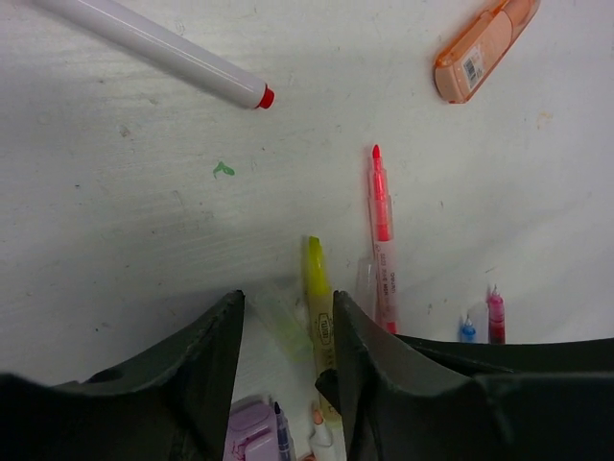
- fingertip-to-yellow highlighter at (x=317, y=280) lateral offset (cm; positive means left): -1
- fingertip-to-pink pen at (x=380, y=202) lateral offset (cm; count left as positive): -4
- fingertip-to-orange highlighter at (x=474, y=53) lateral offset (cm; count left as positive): -9
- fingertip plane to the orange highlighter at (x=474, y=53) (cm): 10
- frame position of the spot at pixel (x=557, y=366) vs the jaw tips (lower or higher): lower
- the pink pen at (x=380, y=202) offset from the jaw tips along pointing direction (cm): 5
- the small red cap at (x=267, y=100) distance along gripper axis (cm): 4
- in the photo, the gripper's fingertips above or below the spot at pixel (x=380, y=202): below
